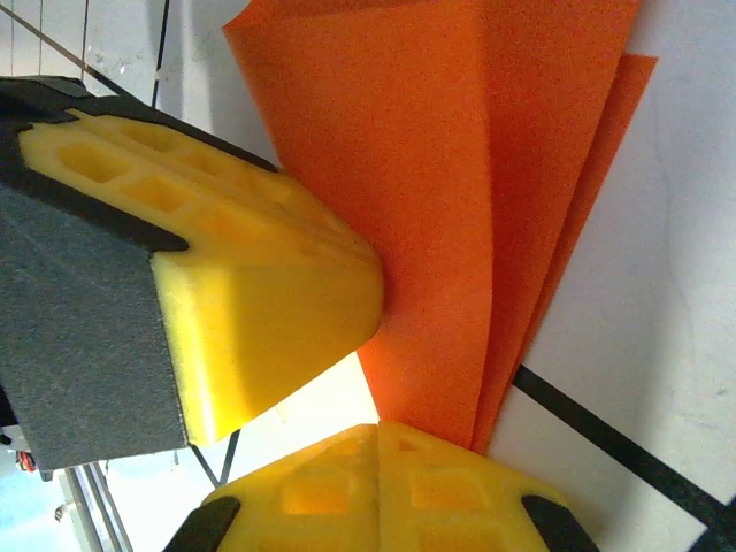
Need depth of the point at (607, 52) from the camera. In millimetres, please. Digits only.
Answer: 60
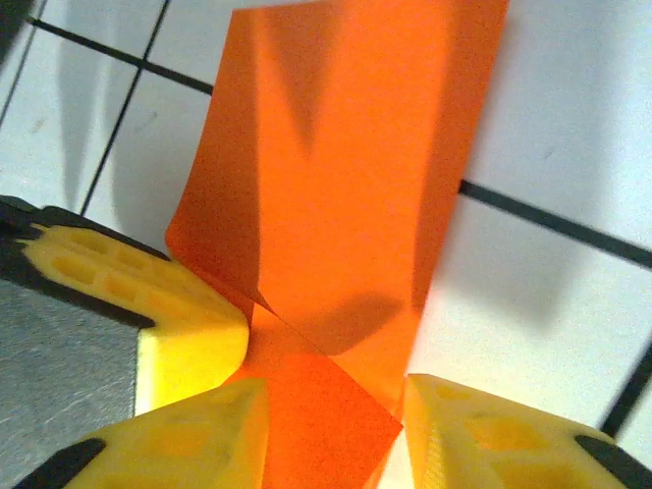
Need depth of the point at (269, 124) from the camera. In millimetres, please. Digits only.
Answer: 135
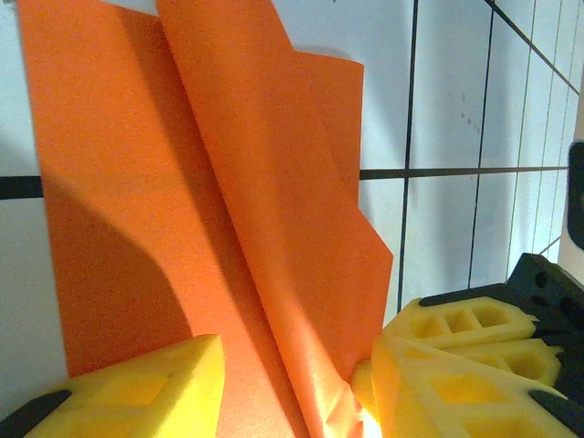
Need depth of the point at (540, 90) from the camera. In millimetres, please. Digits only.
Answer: 333
